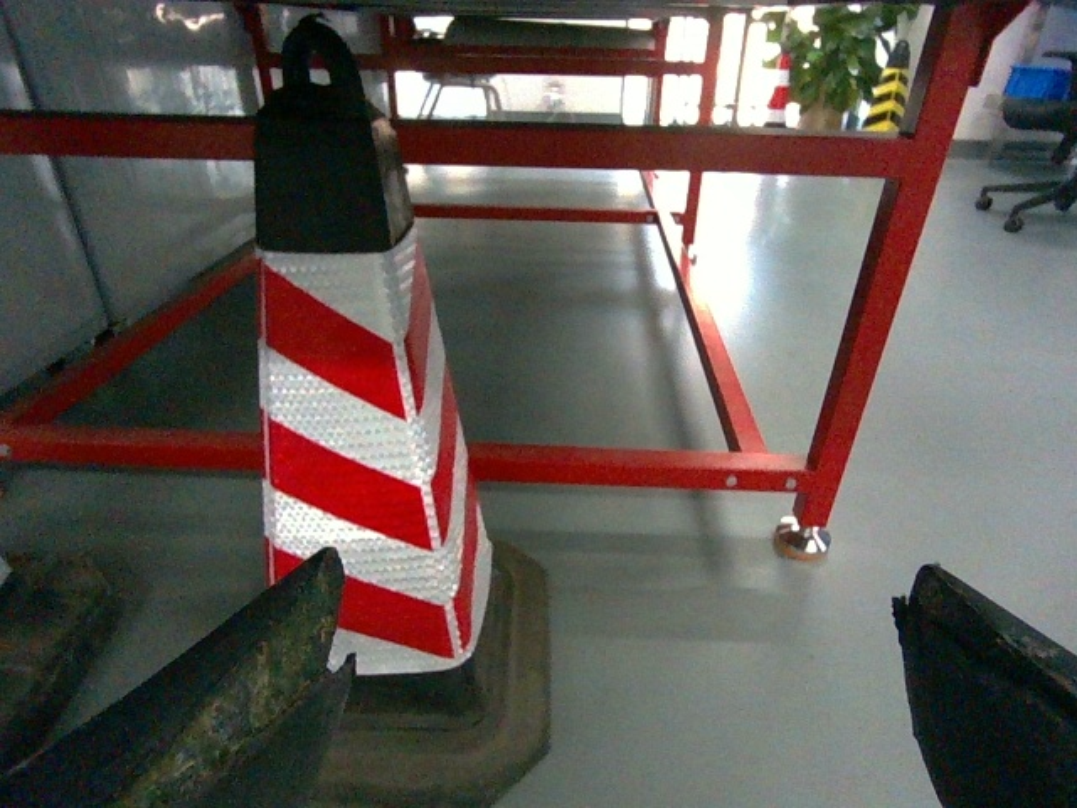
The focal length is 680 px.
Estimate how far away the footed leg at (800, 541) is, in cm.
88.3
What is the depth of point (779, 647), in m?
0.801
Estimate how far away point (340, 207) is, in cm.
47.7
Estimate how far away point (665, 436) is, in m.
1.180
